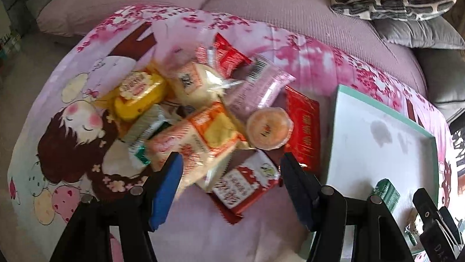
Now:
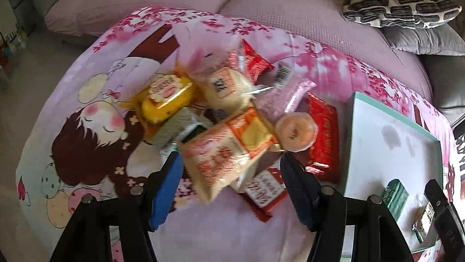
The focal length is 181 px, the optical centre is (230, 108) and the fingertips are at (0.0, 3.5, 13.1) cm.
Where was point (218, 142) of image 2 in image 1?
[179, 139]
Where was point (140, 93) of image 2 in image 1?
[113, 91]
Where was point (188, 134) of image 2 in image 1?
[154, 132]
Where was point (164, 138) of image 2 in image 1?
[134, 136]
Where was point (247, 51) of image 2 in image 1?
[221, 45]
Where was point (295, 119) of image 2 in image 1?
[268, 115]
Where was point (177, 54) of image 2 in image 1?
[154, 51]
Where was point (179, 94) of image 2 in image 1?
[149, 91]
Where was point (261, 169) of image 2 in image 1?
[231, 167]
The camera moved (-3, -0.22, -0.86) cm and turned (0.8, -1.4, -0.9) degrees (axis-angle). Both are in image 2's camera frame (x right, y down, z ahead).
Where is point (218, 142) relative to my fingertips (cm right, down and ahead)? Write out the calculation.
In image 1: (179, 139)
Lens distortion: small
With the camera's turn undone = (179, 139) rotated by (-0.8, 1.4, 0.9) degrees = (183, 141)
Shift in x = 183 - 218 = -35 px
Pixels from centre = 183 - 230 = -47 px
Depth = (focal length * move right - pixels from centre * move ahead) / shift = (181 * (-3) - (-47) * (-0.86)) / (-35) = (-543 - 40.42) / (-35) = -583.42 / (-35) = 16.7 cm
Right of the camera = (x - centre x) * depth / focal length = (218 - 230) * 16.7 / 181 = -1.1 cm
Down from the camera = (y - centre y) * depth / focal length = (142 - 108) * 16.7 / 181 = 3.1 cm
From the fingertips = (right, down, depth) - fingertips = (-1.1, 3.1, 16.7) - (0.0, 3.5, 13.1) = (-1.1, -0.4, 3.6) cm
Would the fingertips close on that exact spot? no
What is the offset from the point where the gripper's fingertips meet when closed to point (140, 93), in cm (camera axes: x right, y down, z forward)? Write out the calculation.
In image 1: (113, 91)
Lens distortion: too large to triangulate
Depth ~ 19.7 cm
Right of the camera ~ -10.8 cm
Down from the camera ~ -1.8 cm
From the fingertips = (right, down, depth) - fingertips = (-10.8, -1.8, 19.7) - (0.0, 3.5, 13.1) = (-10.8, -5.3, 6.6) cm
Would the fingertips close on that exact spot? no
